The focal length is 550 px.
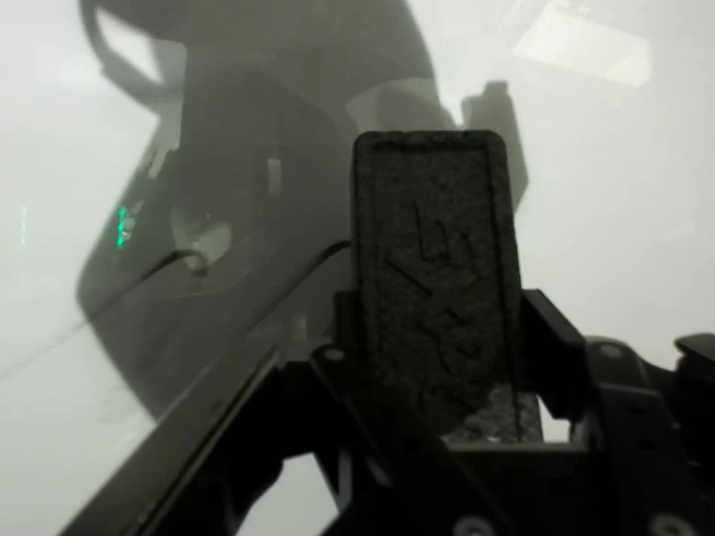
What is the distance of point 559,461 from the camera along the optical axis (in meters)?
0.094

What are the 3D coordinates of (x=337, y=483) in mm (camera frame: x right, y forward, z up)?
(-4, 110, -44)

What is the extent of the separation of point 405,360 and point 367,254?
0.104 ft

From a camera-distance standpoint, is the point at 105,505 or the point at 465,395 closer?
the point at 105,505

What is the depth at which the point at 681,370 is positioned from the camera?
121 millimetres

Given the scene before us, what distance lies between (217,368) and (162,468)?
0.096 ft

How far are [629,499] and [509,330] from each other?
3.17 inches

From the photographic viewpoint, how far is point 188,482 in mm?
85

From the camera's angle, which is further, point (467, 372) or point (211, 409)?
point (467, 372)

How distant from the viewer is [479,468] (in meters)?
0.092

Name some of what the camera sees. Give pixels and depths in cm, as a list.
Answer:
- dark block [436, 201]: 16.4 cm

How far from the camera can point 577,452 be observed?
97 millimetres

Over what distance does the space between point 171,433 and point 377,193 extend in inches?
3.67

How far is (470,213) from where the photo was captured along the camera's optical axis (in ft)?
0.538

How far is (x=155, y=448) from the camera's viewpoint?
9.1 centimetres

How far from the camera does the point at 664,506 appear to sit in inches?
2.93

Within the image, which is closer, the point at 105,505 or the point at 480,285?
the point at 105,505

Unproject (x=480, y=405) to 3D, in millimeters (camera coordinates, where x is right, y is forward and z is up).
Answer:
(33, 148, -37)
